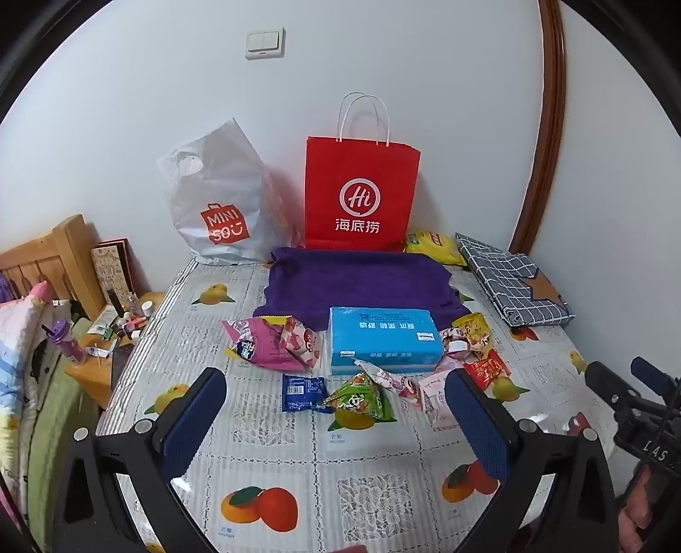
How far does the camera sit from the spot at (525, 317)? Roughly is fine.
Approximately 439 mm
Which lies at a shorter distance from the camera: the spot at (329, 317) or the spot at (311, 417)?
The spot at (311, 417)
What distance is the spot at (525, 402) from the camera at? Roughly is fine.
Approximately 307 mm
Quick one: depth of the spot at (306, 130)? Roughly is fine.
Approximately 517 mm
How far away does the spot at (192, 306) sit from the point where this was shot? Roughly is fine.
Approximately 443 mm
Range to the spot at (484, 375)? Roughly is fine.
Approximately 340 mm
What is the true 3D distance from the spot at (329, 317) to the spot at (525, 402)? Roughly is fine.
Approximately 345 mm
